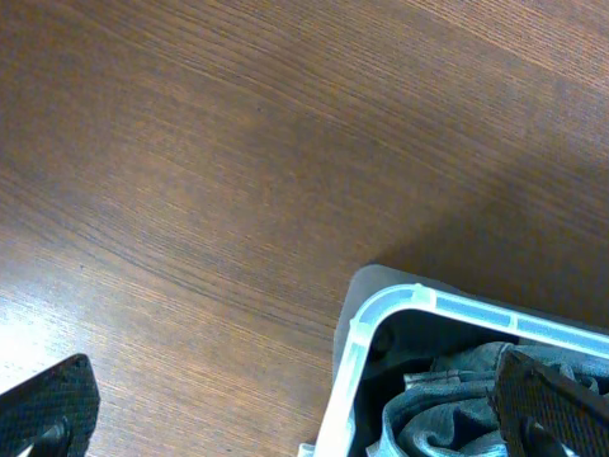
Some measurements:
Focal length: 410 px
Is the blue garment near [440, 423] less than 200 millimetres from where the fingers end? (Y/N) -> Y
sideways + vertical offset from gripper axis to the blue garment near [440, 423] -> right by 70 millimetres / down by 101 millimetres
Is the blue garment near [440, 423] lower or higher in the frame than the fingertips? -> lower
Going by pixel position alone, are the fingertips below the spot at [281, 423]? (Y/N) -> N
